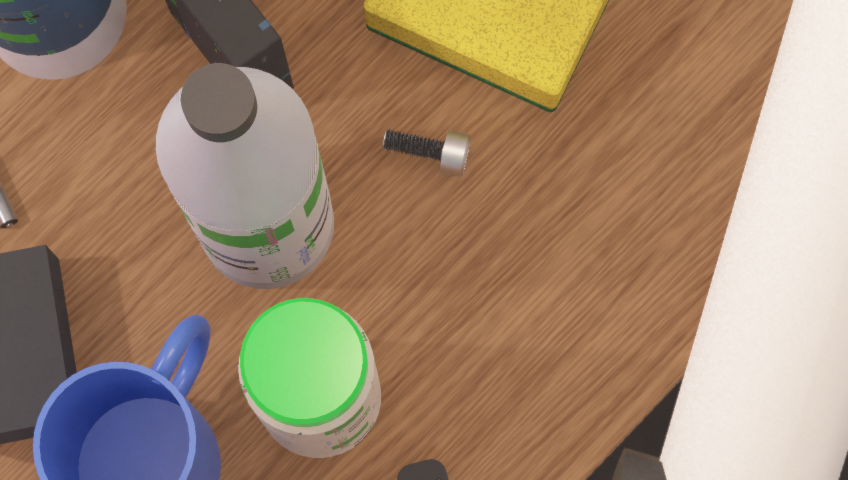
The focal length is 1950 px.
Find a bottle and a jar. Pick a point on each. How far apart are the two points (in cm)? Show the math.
Bottle: pixel (247, 174), depth ≈ 82.6 cm
Jar: pixel (310, 377), depth ≈ 86.5 cm
Difference in the image plane ≈ 9.2 cm
Depth difference = 86.5 - 82.6 = 3.9 cm
Straight-line distance = √(difference in the image plane² + depth difference²) = √(9.2² + 3.9²) = 10.0 cm
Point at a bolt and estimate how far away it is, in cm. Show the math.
Pixel: (432, 149)
Opposite edges: (383, 138), (467, 156)
Size in pixels = √((467 - 383)² + (156 - 138)²) = 86 px
Real size ≈ 4.5 cm
Distance = focal length × real size / size in pixels = 1950 × 4.5 / 86 = 102.0 cm
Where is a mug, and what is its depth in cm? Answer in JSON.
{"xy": [131, 419], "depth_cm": 97.7}
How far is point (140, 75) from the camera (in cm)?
102.2
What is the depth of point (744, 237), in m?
0.57
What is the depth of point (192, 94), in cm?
79.0
